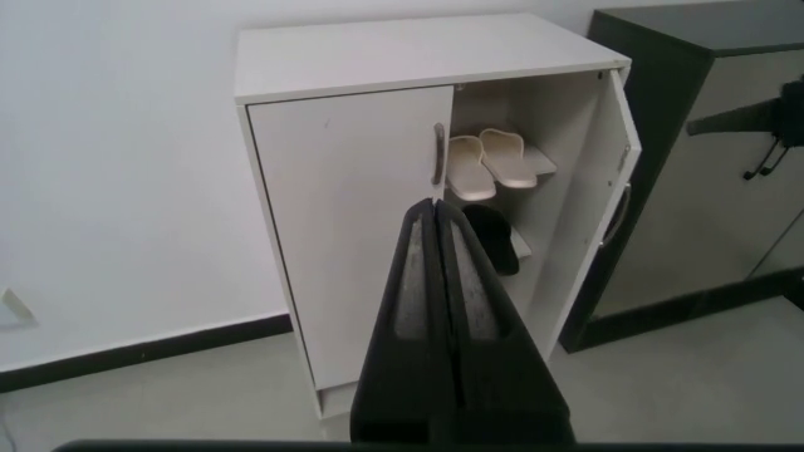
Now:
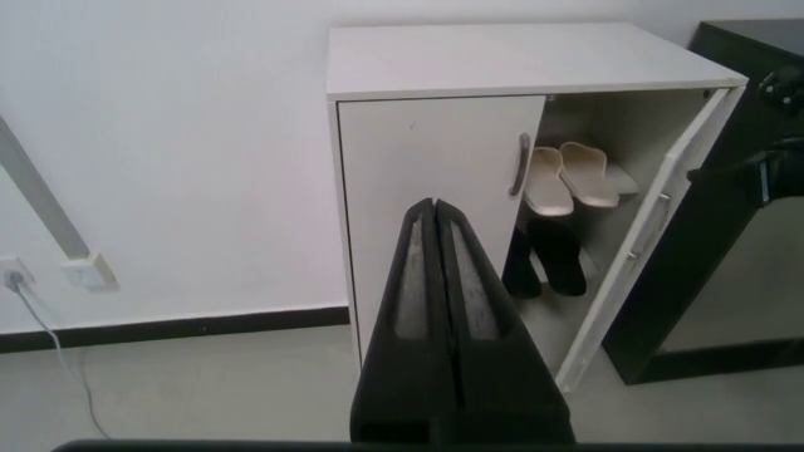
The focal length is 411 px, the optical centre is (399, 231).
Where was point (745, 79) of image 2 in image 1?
[629, 60]
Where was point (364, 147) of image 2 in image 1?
[281, 149]
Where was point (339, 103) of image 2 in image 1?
[249, 106]
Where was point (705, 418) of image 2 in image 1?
[639, 373]
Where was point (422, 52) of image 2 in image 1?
[333, 50]
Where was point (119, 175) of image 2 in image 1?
[23, 200]
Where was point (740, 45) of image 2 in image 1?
[628, 30]
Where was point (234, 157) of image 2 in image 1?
[153, 171]
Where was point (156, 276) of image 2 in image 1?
[81, 306]
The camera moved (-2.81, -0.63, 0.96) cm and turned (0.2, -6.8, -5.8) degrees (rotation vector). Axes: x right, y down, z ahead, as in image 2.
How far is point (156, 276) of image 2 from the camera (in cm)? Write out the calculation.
In image 1: (81, 306)
Lens distortion: small
Without the rotation = (81, 306) rotated by (-0.2, 6.8, 5.8) degrees = (147, 274)
Shift in x = 147 - 156 = -9 px, too small to triangulate
Depth ≈ 91.9 cm
